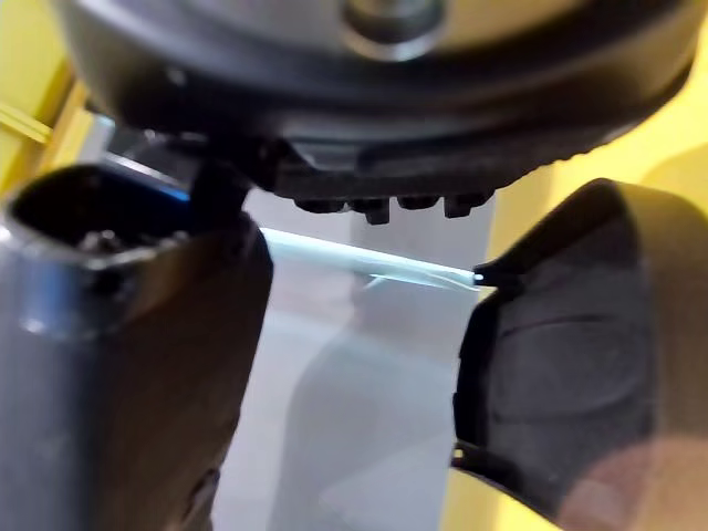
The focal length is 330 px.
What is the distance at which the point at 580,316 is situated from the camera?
15.8cm

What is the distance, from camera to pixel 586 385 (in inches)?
5.24

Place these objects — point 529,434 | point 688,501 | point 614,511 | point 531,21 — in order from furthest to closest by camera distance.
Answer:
point 529,434 → point 614,511 → point 688,501 → point 531,21

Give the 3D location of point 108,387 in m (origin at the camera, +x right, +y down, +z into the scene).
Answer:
(-0.037, 0.016, 0.048)

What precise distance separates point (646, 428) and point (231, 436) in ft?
0.380

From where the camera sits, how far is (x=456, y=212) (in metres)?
0.105

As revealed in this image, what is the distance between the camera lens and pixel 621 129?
0.199 ft

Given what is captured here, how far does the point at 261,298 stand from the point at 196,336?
0.017 m

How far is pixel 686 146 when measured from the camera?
172 mm

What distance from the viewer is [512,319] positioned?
20.5 cm

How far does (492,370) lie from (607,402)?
10.4 cm

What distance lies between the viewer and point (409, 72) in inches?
1.96

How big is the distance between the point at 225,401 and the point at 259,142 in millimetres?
54

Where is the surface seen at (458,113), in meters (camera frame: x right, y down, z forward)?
(0.015, -0.026, 0.053)

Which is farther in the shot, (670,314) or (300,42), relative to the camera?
(670,314)

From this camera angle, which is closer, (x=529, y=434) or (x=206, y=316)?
(x=206, y=316)

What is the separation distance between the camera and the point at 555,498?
0.127 m

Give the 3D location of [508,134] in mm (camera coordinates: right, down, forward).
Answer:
(24, -23, 56)

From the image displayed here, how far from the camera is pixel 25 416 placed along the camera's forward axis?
47 millimetres

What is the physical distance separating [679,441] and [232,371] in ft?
0.370

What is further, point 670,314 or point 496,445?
point 496,445

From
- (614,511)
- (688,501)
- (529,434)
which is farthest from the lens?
(529,434)
